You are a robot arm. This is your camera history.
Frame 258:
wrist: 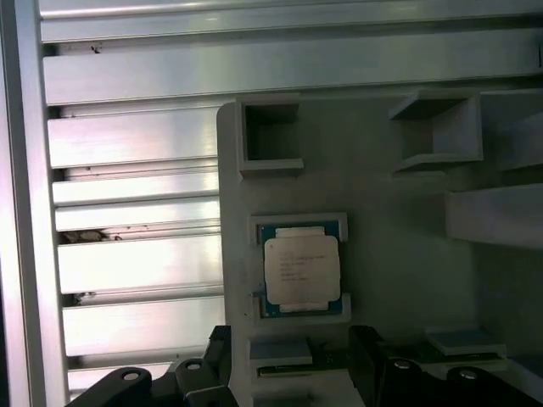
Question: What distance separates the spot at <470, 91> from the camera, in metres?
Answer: 0.172 m

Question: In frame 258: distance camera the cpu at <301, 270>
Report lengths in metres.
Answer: 0.193 m

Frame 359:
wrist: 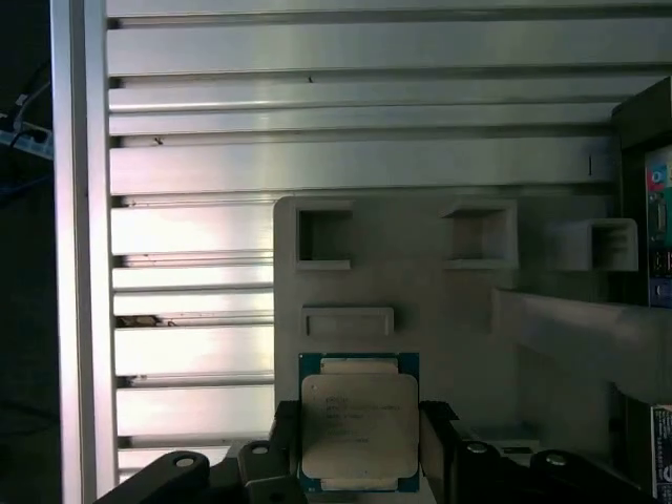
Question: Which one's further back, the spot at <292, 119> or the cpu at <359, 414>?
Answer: the spot at <292, 119>

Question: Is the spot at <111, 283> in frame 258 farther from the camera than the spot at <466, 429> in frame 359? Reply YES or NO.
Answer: YES

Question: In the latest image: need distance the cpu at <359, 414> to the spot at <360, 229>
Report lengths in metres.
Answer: 0.139 m

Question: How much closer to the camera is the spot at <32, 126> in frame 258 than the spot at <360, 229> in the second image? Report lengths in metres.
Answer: 0.059 m

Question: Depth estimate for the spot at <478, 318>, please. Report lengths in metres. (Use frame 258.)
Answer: 0.211 m

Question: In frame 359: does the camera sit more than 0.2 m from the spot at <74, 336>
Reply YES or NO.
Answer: YES

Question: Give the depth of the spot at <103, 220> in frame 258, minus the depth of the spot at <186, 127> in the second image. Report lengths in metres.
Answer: -0.062 m

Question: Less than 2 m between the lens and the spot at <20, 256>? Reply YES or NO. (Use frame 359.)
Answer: YES

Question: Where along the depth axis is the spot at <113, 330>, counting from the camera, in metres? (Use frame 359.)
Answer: 0.273 m

